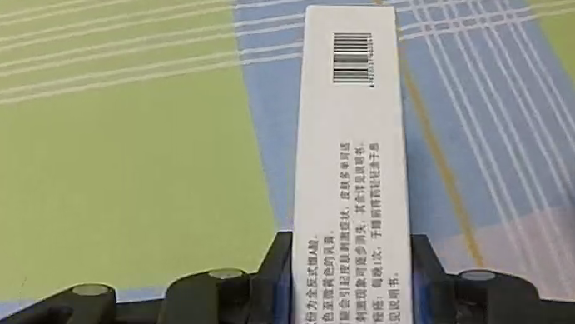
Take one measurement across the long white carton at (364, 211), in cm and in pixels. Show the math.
Real size: about 2.5 cm
Edges: (293, 211), (408, 211)
Apparent size = 408 - 293 = 115 px
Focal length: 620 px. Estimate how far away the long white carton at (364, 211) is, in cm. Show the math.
Distance from the camera = focal length * real size / apparent size = 620 * 2.5 / 115 = 13.5 cm
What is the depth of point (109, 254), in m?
0.218
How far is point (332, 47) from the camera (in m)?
0.164
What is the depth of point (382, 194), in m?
0.138
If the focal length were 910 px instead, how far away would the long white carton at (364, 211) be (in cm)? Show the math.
Distance from the camera = focal length * real size / apparent size = 910 * 2.5 / 115 = 19.8 cm
